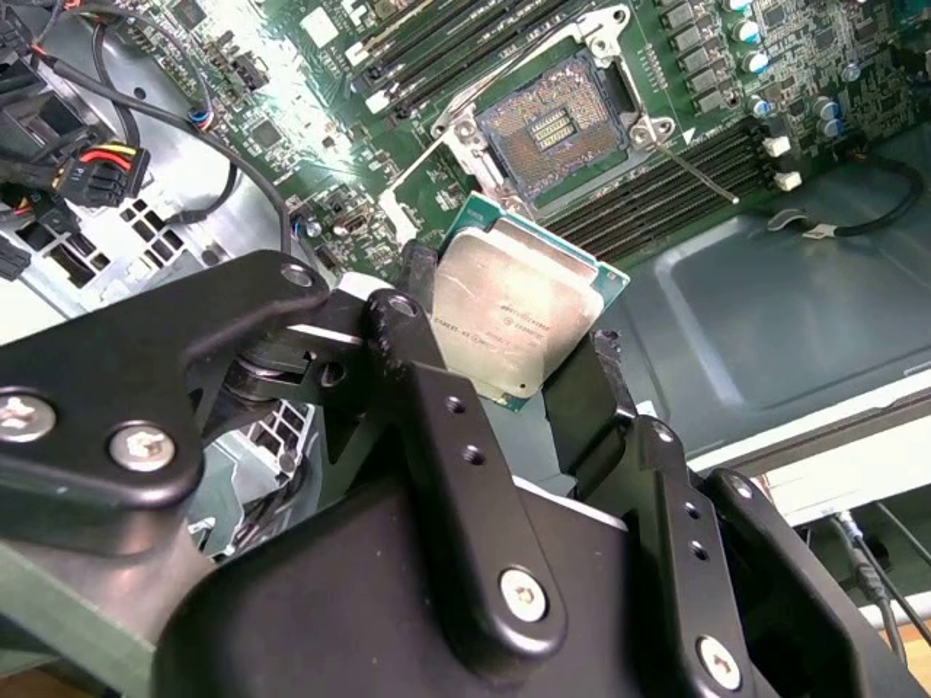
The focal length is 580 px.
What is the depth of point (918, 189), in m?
0.24
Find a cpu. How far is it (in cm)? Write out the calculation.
Pixel: (517, 327)
Edge pixels: (435, 268), (575, 346)
Apparent size = √((575 − 435)² + (346 − 268)²) = 160 px
True size ≈ 4.2 cm
Depth = focal length × true size / apparent size = 580 × 4.2 / 160 = 15.2 cm
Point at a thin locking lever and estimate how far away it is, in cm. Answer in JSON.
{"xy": [698, 173], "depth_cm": 29.0}
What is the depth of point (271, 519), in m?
0.32
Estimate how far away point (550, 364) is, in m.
0.15
